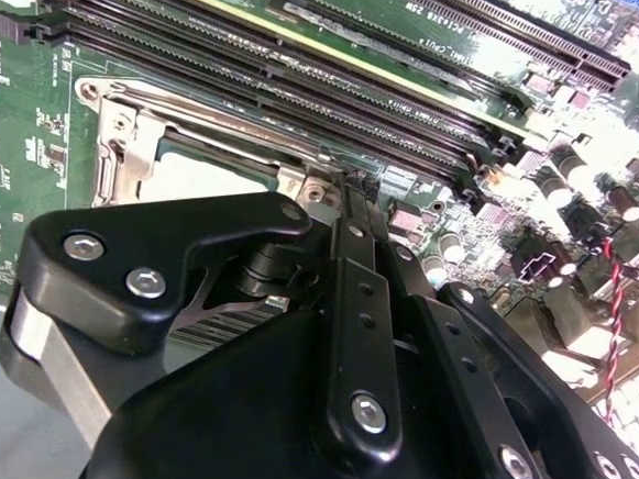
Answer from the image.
Does the cpu at (202, 170) sit beyond the 200mm mark from the camera?
Nope.
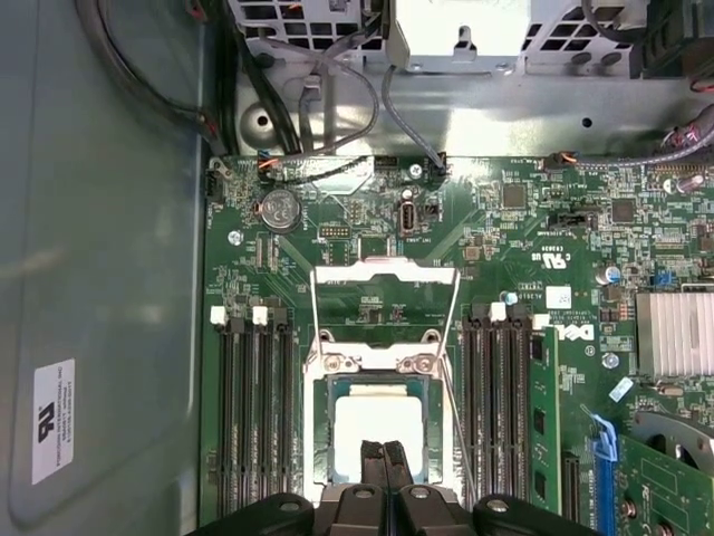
Does the cpu at (378, 420) sit beyond the 400mm mark from the camera?
Nope.
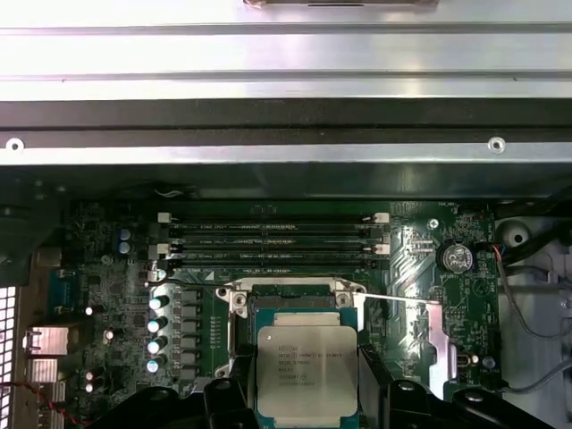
Does the motherboard at (411, 242) sit beyond the 400mm mark from the camera?
Nope.
